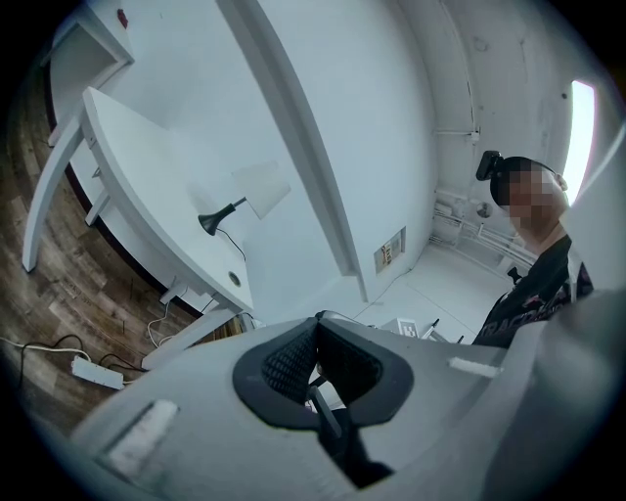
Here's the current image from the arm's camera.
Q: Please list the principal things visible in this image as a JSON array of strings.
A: ["person", "desk lamp", "white desk", "black gripper fingers", "power strip", "cables", "ceiling light", "wooden floor"]
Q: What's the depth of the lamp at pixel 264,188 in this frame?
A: 19.3 inches.
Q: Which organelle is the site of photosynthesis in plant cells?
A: The chloroplast.
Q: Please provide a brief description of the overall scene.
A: The image is a tilted fisheye view of a white-walled room with a wood-patterned floor. A white table bearing a lamp stands on the left, while a person in a dark top with a device on the head appears on the right. Black gripper fingers are visible in the lower part of the frame.
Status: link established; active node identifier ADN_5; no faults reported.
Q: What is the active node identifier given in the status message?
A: ADN_5
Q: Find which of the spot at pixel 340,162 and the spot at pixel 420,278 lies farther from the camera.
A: The spot at pixel 420,278.
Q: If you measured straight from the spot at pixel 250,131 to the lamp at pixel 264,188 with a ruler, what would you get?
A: 19.5 inches.
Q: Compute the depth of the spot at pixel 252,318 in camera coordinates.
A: 45.8 inches.
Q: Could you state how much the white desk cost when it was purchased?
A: The purchase price of the white desk cannot be determined from a photograph.
